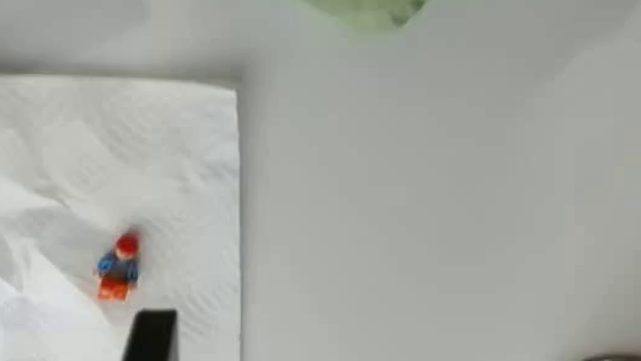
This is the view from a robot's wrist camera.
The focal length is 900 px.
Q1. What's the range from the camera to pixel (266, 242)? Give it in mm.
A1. The depth is 489 mm.

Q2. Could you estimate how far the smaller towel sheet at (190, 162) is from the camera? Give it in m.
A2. Somewhere near 0.472 m.

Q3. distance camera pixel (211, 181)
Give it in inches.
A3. Depth: 18.7 in.

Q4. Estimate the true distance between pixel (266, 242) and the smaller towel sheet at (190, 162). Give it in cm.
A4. approx 6.1 cm

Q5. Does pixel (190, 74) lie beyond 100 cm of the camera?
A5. no

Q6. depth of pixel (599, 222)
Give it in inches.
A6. Around 18.9 in.

